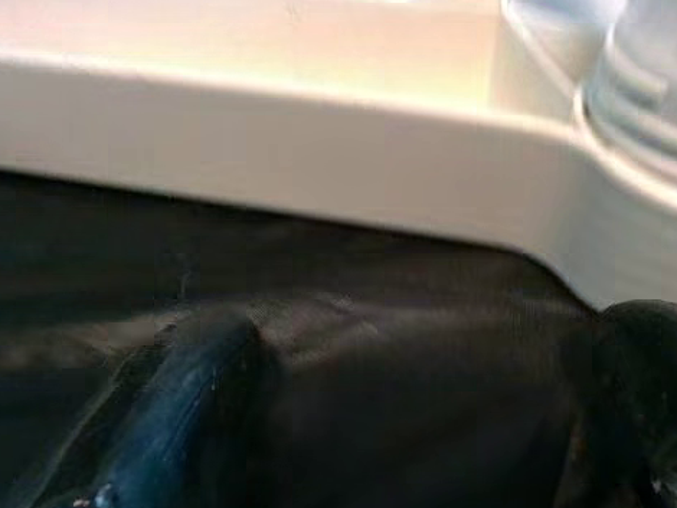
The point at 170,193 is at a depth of 14.6 centimetres.
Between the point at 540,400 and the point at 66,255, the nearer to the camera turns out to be the point at 540,400.
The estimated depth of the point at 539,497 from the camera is 9.0 centimetres.
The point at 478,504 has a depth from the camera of 9.0 centimetres.
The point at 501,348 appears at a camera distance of 10.8 centimetres.
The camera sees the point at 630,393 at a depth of 7.9 centimetres.
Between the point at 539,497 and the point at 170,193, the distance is 10.6 centimetres.
